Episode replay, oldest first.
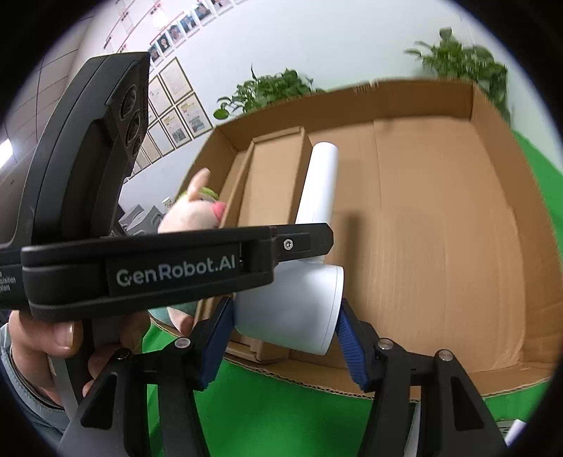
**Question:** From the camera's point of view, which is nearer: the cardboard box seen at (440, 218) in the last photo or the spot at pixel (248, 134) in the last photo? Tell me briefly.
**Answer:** Closer: the cardboard box seen at (440, 218) in the last photo

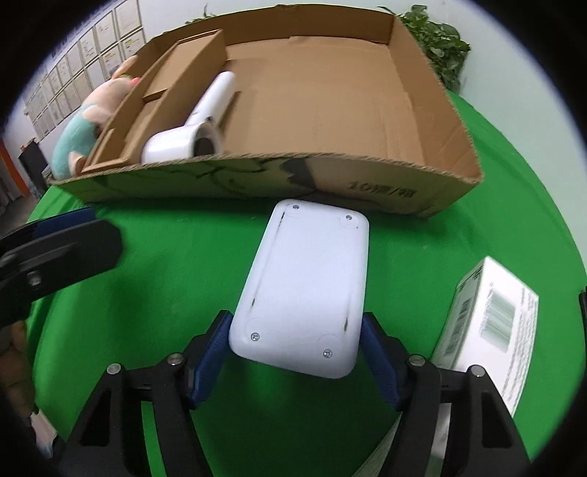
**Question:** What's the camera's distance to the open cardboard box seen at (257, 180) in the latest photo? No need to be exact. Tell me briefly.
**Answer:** I'd estimate 132 mm.

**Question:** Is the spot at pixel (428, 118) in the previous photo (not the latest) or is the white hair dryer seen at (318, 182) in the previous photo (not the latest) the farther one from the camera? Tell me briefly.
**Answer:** The spot at pixel (428, 118) in the previous photo (not the latest), it's more distant.

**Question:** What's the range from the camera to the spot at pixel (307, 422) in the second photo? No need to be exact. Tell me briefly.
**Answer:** Estimated at 96 mm.

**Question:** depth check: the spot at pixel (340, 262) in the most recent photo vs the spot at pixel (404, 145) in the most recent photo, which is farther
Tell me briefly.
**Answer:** I think the spot at pixel (404, 145) in the most recent photo.

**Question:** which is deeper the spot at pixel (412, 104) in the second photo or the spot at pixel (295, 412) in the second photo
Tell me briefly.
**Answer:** It's the spot at pixel (412, 104) in the second photo.

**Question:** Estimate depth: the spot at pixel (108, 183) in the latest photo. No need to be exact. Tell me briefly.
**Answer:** Its depth is about 137 mm.

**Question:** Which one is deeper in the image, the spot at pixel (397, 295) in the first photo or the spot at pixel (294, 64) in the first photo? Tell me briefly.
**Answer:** That would be the spot at pixel (294, 64) in the first photo.

